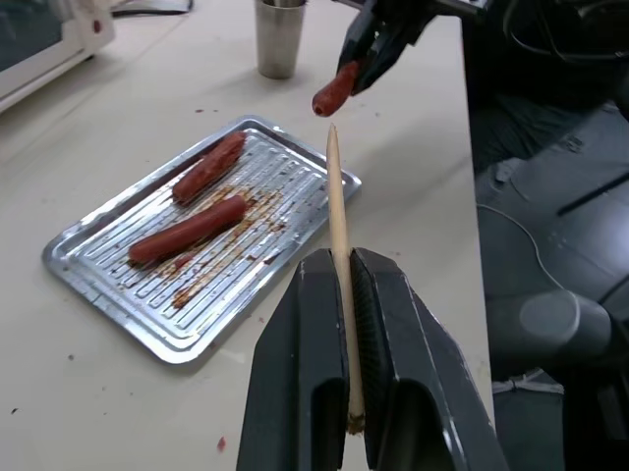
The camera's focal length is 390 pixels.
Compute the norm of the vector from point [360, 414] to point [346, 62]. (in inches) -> 10.4
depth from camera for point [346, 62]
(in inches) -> 11.0
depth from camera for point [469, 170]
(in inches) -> 15.3
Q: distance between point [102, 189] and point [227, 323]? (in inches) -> 6.6
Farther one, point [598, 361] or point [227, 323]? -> point [598, 361]
